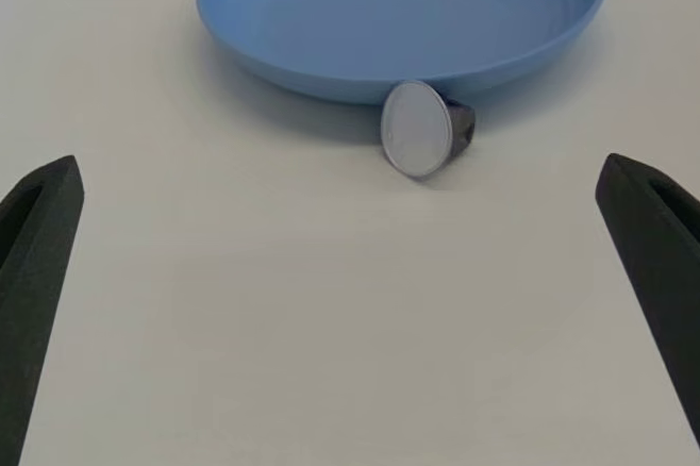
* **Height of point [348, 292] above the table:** 0 mm
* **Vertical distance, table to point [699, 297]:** 107 mm
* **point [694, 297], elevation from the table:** 106 mm
